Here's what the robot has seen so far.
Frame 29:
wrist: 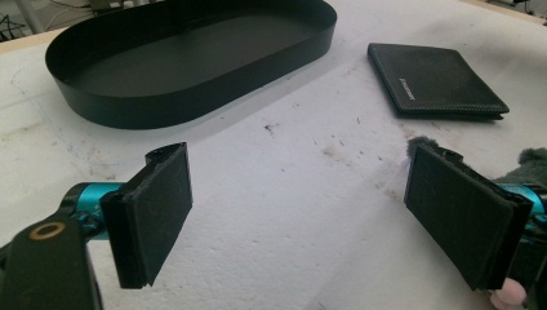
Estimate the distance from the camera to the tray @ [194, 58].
Around 284 mm.

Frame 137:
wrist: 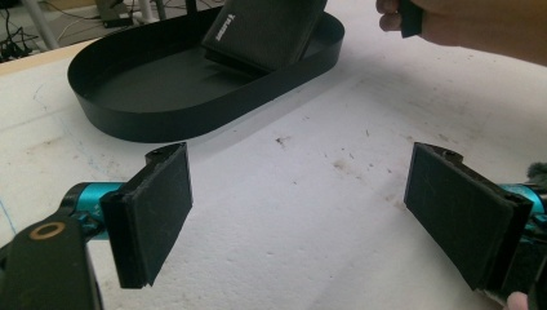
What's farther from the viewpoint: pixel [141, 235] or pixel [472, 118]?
Pixel [472, 118], it's more distant.

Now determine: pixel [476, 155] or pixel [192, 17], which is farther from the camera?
I think pixel [192, 17].

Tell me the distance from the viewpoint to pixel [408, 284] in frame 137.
152 mm, roughly.

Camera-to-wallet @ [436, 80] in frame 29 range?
Around 275 mm.

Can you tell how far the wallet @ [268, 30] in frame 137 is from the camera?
It's 277 mm away.

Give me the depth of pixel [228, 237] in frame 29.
That's 155 mm.

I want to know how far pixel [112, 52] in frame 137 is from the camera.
Estimated at 280 mm.

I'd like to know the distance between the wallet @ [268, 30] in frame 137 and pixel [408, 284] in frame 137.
Close to 244 mm.

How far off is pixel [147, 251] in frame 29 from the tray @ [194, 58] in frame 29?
It's about 248 mm.

